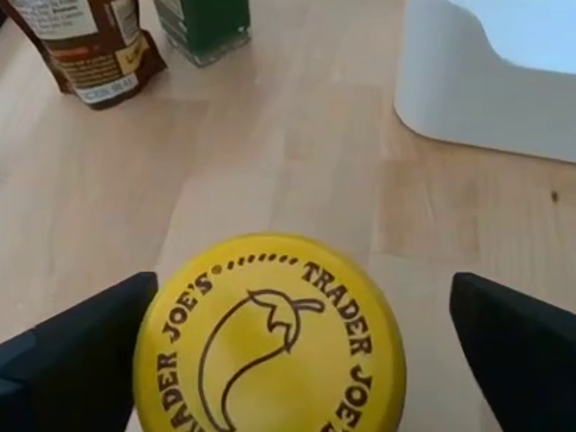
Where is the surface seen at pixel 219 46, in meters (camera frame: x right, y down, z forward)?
(-0.040, -0.098, 0.260)

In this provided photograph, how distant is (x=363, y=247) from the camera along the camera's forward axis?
20.3 centimetres

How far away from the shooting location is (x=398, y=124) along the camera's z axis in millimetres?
237

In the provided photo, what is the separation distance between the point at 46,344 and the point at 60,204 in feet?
0.569

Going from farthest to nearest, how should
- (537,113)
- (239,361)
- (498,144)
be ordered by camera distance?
(498,144) → (537,113) → (239,361)

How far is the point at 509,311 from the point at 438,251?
11.8 cm

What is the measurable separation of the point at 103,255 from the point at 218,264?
0.470ft

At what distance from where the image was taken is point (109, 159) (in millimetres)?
232

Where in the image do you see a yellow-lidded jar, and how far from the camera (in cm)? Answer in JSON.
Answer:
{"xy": [269, 349], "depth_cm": 7.4}

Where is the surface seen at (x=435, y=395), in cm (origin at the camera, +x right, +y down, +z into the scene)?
(5.6, 6.8, 17.3)

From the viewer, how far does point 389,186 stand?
0.219m

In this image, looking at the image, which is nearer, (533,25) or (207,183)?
(207,183)

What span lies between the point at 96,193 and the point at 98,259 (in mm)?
38

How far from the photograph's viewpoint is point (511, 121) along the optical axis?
0.205 metres

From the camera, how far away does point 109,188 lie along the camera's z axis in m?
0.223

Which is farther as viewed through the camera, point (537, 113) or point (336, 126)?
point (336, 126)

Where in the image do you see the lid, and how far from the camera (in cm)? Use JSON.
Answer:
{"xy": [230, 286], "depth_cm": 8.0}

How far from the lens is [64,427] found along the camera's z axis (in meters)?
0.064

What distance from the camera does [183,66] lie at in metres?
0.264
